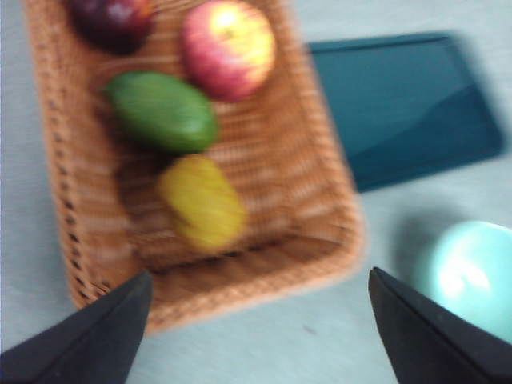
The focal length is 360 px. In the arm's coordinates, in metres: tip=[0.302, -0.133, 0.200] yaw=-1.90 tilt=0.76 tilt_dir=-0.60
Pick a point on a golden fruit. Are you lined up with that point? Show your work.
Golden fruit: at (202, 202)
Going straight down, the gripper lands at: (220, 304)
Gap right in the picture ≈ -0.015 m
Gap up in the picture ≈ 0.066 m
Picture right, in the arm's axes = (cos(yaw), sin(yaw)) = (cos(-1.90), sin(-1.90)) = (-0.323, -0.946)
Picture up, in the arm's axes = (-sin(yaw), cos(yaw)) = (0.946, -0.323)
Move = gap right × picture right + gap up × picture up = -0.015 × (-0.323, -0.946) + 0.066 × (0.946, -0.323) = (0.067, -0.007) m
Goal = tip + move = (0.302, -0.133) + (0.067, -0.007) = (0.369, -0.140) m
Distance to move = √(0.067² + (-0.007)²) = 0.067 m
Lined up (within 0.02 m)? 0.067 ≥ 0.02, so no
